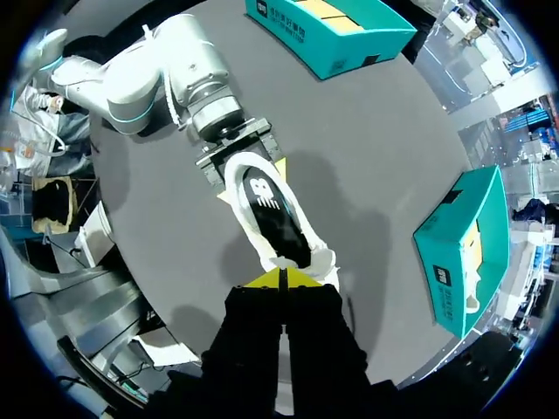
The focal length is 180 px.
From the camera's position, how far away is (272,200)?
286mm

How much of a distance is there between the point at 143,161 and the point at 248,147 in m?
0.25

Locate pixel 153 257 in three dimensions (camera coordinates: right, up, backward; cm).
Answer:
(-28.2, -12.3, -31.6)

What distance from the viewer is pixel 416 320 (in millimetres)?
332

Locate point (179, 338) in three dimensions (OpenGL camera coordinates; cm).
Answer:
(-25.8, -34.0, -30.9)

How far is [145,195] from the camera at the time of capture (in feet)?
1.05

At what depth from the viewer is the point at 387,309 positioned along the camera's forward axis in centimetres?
33.0

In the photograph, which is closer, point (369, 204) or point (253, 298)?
point (253, 298)

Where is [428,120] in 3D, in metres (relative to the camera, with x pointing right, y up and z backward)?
(0.387, 0.217, -0.347)

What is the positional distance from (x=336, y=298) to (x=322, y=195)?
0.865 feet

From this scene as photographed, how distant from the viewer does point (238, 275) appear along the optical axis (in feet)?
1.06

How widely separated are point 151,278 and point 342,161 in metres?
0.48

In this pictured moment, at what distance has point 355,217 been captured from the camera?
333 millimetres

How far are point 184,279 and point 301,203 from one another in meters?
0.28

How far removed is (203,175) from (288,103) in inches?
8.65

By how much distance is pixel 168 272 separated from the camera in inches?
12.45

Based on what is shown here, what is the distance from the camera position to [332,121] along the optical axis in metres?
0.34

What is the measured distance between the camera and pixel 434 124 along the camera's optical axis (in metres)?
0.35

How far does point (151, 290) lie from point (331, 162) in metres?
0.48

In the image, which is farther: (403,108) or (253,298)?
(403,108)

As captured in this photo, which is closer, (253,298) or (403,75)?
(253,298)
